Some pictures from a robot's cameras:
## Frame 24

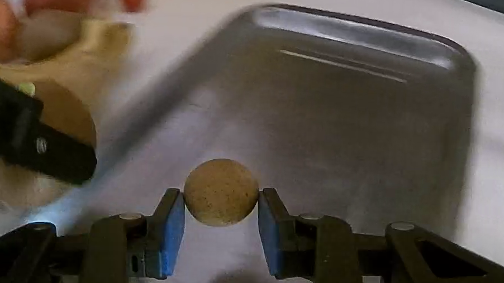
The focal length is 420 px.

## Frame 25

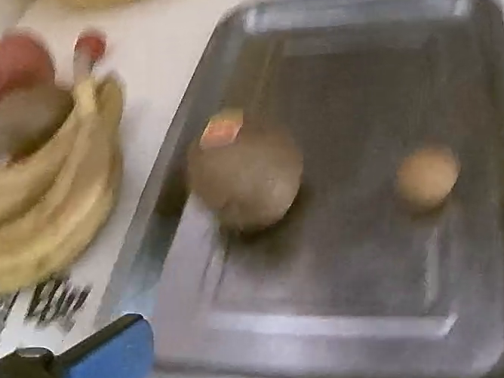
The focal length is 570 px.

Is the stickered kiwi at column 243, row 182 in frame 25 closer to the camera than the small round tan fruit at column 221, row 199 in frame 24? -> No.
